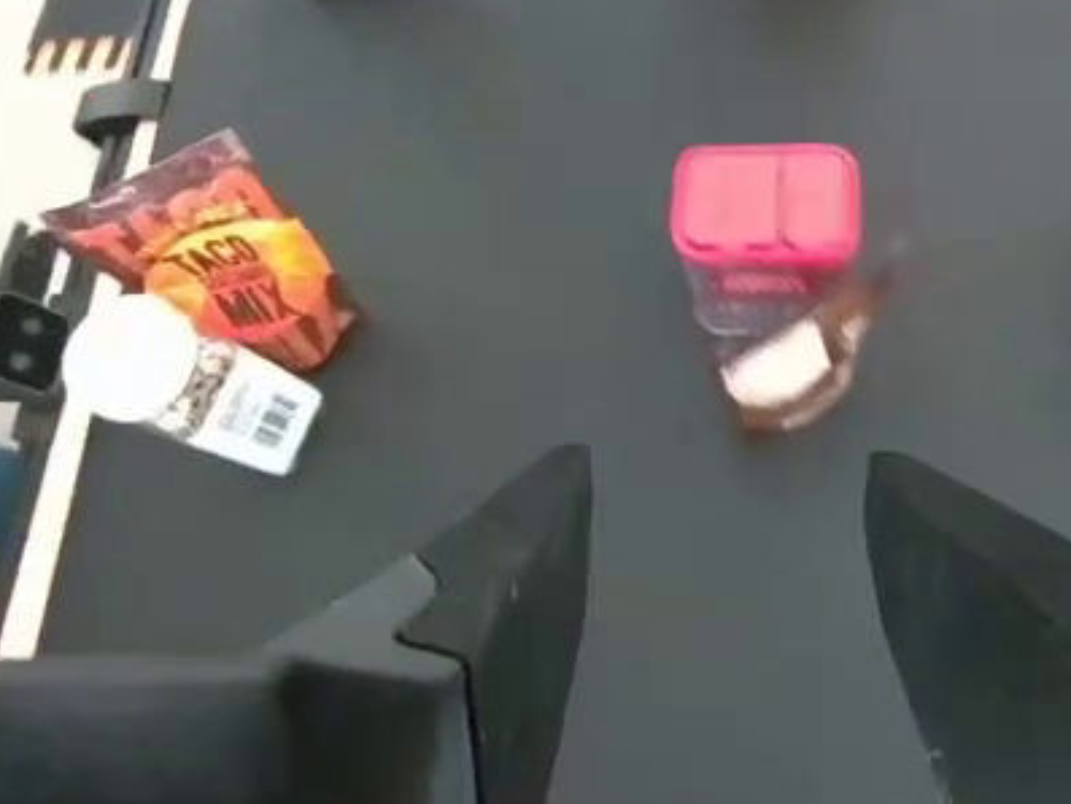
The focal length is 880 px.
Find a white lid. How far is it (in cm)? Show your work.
Pixel: (130, 352)
Opposite edges: (100, 416), (159, 298)
Size in the image = sqrt((159 - 100)**2 + (416 - 298)**2) = 132 px
Physical size ~ 4.7 cm
Depth = focal length * physical size / size in the image = 880 * 4.7 / 132 = 31.3 cm
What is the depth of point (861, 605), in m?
0.347
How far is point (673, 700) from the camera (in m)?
0.346
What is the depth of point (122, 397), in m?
0.310
